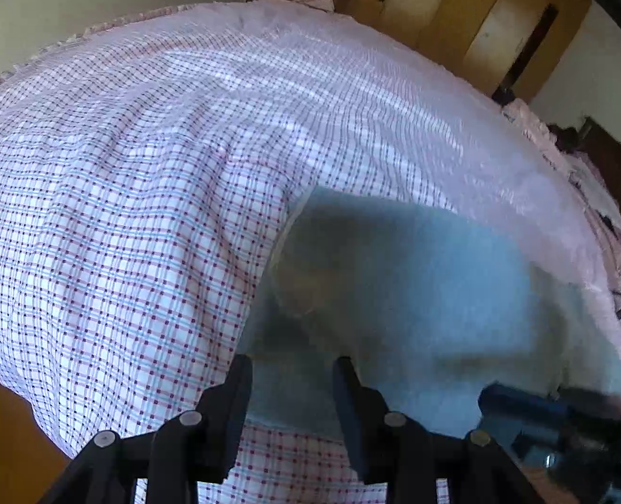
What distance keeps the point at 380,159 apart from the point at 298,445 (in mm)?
213

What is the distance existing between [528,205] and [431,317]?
34.3cm

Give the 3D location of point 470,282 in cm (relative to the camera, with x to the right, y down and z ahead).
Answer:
(11.0, 1.7, 17.7)

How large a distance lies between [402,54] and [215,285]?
102.3 cm

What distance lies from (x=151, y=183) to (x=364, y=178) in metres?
0.141

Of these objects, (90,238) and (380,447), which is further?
(90,238)

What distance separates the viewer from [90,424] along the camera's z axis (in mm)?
101

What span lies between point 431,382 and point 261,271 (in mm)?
115

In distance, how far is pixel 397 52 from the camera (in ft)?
2.579

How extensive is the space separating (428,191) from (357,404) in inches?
7.47

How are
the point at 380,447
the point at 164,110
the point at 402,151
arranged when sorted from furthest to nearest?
1. the point at 402,151
2. the point at 164,110
3. the point at 380,447

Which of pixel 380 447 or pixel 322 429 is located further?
pixel 322 429

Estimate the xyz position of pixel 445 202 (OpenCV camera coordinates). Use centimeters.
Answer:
(11.2, -4.3, 22.2)

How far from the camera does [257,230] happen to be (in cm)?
16.4

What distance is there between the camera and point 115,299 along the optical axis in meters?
0.124

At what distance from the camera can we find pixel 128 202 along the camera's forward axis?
0.143 m

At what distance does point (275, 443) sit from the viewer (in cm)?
10.9

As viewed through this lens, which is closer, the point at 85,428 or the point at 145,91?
the point at 85,428

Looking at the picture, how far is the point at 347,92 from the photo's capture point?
12.10 inches

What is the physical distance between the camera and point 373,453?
0.203 ft

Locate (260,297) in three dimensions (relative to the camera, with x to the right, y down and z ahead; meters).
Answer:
(-0.025, 0.023, 0.146)

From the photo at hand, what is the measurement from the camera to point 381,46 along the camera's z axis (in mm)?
724

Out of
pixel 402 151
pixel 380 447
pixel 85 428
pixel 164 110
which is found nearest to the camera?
pixel 380 447
